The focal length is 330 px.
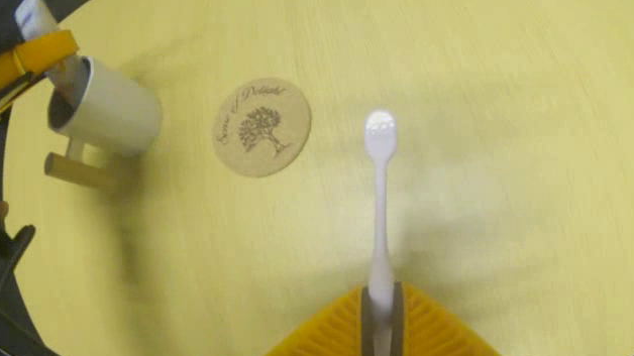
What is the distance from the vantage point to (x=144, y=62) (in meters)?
0.311

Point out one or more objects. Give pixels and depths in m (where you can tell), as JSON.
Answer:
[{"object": "table", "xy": [543, 84], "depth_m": 0.199}, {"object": "cup", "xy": [107, 109], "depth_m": 0.212}, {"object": "coaster", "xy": [261, 127], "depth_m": 0.246}, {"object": "toothbrush", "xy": [380, 206]}, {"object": "toothpaste", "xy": [33, 16]}]

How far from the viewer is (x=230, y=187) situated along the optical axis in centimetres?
24.7

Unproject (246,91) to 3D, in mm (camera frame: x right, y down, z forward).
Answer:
(-59, -79, 259)

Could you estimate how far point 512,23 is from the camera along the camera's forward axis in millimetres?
215

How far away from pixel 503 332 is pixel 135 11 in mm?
571

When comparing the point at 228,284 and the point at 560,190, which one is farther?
the point at 228,284

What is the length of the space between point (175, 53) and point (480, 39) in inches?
11.31

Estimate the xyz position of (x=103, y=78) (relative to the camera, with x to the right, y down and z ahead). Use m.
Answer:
(-0.168, -0.083, 0.205)

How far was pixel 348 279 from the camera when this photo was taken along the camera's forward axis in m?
0.211

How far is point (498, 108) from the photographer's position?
20.7 centimetres

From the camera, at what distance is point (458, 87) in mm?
217

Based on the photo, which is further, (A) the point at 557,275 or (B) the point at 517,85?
(B) the point at 517,85

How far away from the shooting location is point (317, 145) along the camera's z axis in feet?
0.774

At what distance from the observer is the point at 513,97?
205 mm

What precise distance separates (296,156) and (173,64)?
0.601 ft

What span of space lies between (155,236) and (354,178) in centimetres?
17.8

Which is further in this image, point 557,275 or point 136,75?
point 136,75
